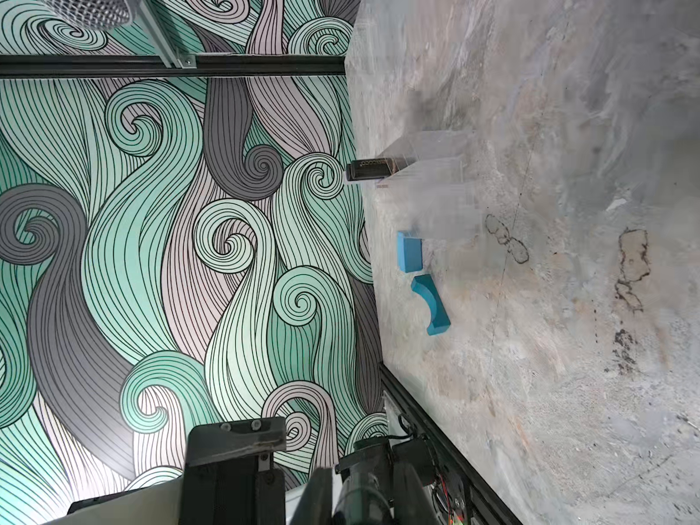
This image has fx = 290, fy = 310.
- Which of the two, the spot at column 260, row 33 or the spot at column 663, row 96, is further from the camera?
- The spot at column 260, row 33
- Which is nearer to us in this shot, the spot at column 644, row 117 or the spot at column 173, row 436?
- The spot at column 644, row 117
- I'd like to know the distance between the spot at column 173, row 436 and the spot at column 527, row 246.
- Approx. 0.800 m
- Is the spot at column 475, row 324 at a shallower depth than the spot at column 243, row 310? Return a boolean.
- True
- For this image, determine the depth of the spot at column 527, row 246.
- Approx. 0.238 m
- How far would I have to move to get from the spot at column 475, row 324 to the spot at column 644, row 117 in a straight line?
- Approx. 0.229 m
